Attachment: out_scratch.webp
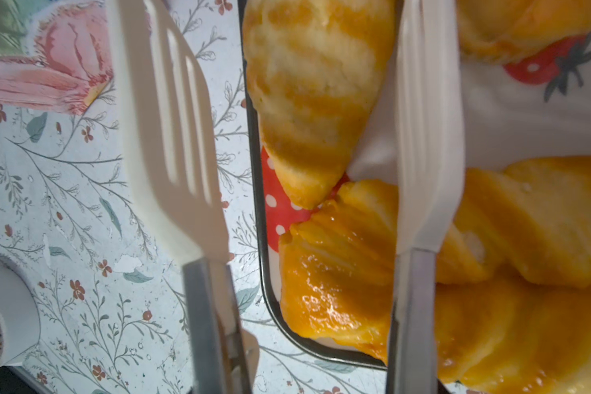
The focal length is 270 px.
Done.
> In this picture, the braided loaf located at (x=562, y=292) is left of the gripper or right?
right
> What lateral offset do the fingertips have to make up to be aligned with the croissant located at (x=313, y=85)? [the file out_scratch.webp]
left by 0.1 cm
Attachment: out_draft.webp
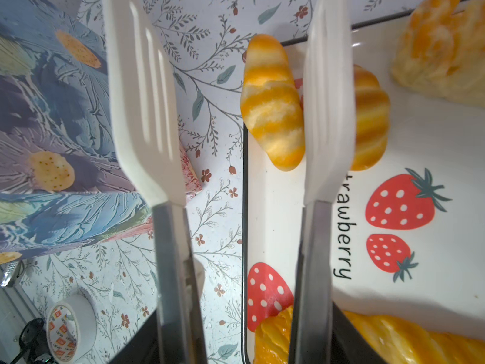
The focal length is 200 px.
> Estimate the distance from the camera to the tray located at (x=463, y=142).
17.2 cm
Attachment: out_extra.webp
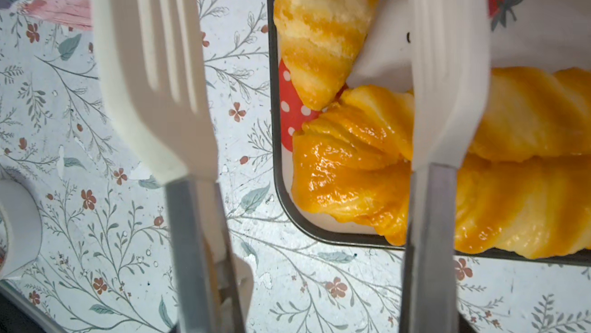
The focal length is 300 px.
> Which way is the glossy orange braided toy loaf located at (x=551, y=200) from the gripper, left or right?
right
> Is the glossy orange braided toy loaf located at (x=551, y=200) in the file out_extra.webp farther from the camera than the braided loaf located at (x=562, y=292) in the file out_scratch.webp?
yes
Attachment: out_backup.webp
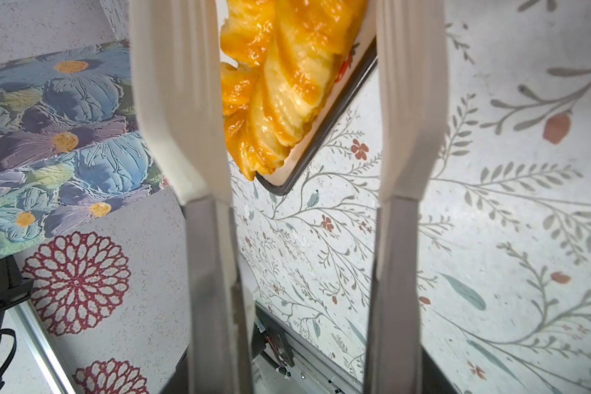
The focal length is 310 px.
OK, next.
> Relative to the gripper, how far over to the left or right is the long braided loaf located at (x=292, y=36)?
left by 0.6 cm
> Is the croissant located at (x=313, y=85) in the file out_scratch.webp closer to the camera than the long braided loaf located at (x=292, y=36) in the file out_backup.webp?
yes
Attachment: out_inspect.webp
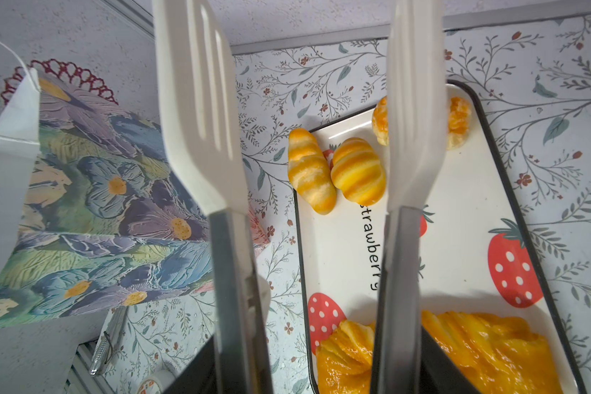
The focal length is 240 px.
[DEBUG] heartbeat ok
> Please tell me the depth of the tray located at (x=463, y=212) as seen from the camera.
27.8 cm
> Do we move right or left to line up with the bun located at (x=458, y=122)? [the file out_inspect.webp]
right
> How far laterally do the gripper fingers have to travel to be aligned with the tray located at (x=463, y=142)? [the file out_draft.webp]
right by 18.5 cm
